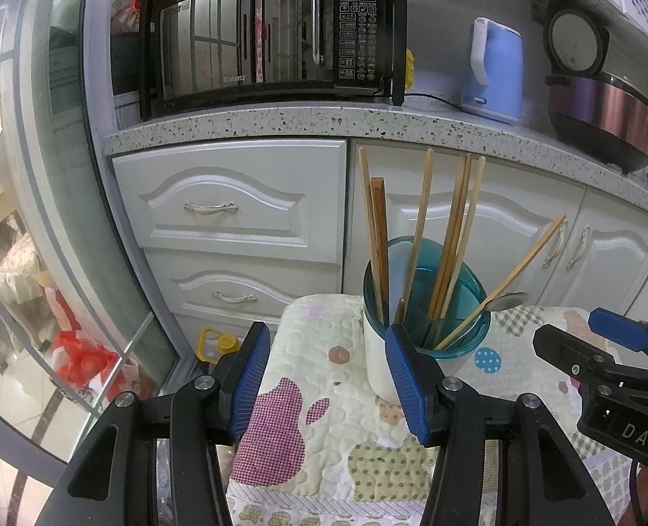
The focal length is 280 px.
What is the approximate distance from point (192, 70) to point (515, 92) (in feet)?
2.25

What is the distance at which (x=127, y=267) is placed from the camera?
0.55m

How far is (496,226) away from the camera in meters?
0.41

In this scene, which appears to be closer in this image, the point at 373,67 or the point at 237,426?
the point at 237,426

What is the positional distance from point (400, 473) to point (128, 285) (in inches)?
26.53

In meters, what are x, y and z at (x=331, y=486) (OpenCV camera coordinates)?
(0.007, 0.204, 0.197)

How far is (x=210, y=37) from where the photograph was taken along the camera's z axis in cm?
35.4

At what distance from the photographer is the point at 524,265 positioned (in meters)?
0.20

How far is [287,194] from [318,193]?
4.9 centimetres

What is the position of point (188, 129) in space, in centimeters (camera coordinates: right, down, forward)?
(-21.0, -20.7, 36.4)

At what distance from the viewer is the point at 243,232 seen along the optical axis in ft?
1.55

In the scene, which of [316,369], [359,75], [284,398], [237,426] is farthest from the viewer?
[359,75]

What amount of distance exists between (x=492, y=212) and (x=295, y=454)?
0.44 meters

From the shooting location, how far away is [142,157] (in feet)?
1.31

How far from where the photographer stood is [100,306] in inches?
18.67

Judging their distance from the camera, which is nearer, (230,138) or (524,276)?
(230,138)

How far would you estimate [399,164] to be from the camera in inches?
14.85

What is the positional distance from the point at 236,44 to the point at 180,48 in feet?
0.42

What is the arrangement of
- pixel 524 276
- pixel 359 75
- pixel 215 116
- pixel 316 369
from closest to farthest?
pixel 316 369 → pixel 215 116 → pixel 359 75 → pixel 524 276

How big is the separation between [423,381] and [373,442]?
20.9 cm

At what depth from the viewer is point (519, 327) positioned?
34.1 centimetres

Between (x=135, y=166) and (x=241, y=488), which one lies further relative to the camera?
(x=135, y=166)

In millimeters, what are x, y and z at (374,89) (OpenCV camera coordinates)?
(83, -287, 395)
